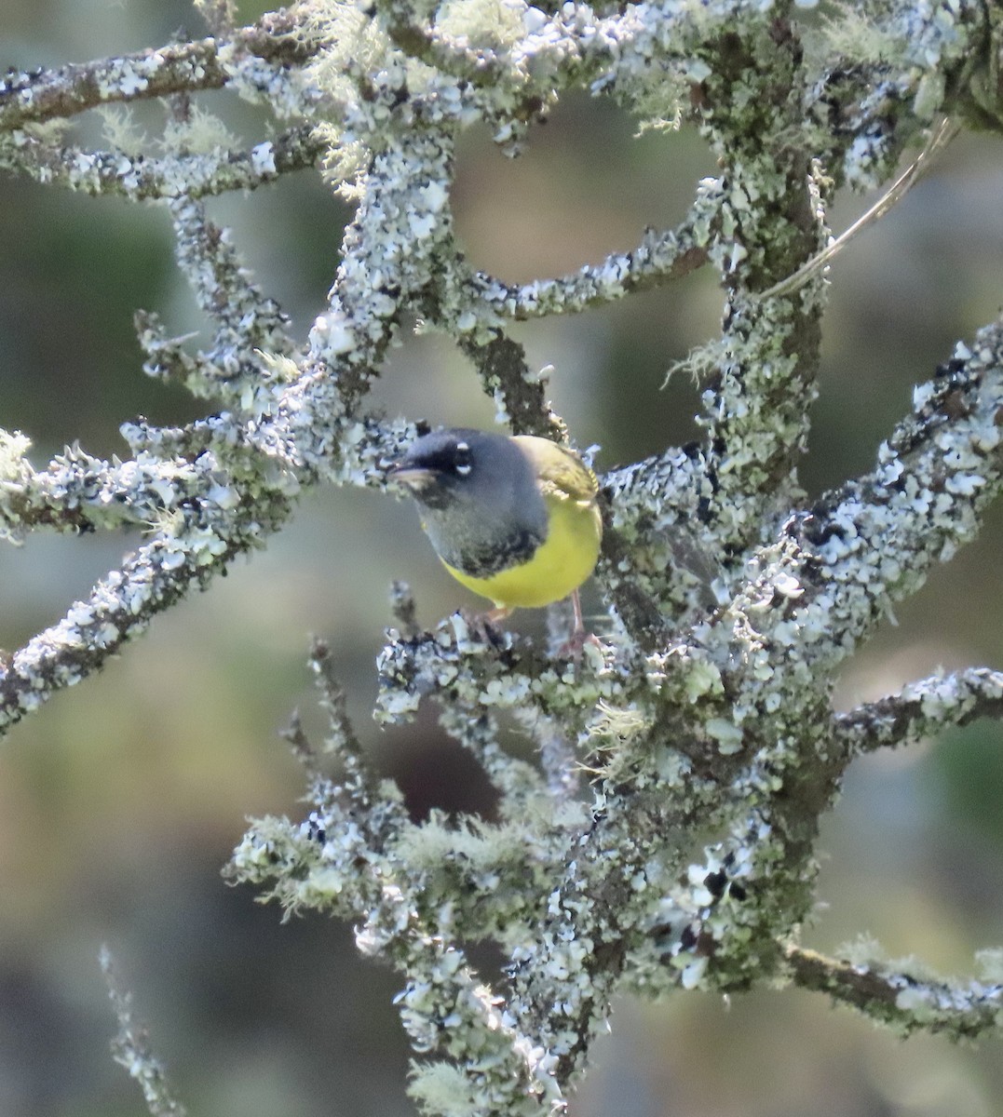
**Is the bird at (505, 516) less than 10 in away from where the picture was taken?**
No

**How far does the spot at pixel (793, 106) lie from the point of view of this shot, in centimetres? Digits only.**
44.8

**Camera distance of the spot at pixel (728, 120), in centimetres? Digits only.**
44.8

